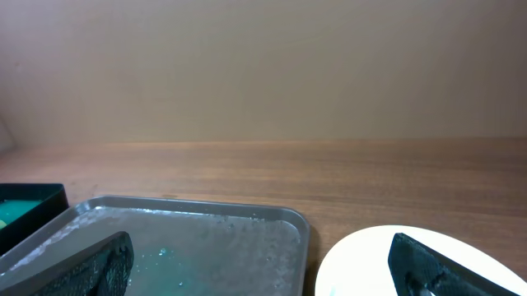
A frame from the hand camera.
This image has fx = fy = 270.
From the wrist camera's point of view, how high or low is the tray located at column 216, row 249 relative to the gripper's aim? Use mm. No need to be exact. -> Down by 195 mm
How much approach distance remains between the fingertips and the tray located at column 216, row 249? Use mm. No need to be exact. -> 188 mm
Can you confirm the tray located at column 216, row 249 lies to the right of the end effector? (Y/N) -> N
